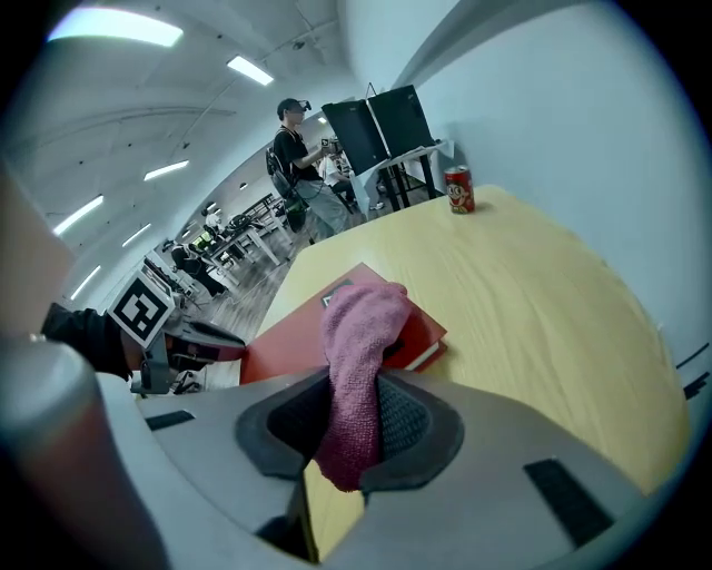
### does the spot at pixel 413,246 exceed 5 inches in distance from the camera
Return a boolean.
true

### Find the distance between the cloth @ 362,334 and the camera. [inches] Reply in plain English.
Roughly 3.9 inches.

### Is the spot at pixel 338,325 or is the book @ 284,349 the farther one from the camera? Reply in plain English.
The book @ 284,349, I'd say.

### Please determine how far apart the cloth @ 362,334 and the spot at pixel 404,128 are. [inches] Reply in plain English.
About 58.0 inches apart.

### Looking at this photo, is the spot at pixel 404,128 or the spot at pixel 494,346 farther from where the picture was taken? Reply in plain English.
The farther one is the spot at pixel 404,128.

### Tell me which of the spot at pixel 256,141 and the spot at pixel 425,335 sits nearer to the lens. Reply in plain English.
Pretty sure it's the spot at pixel 425,335.

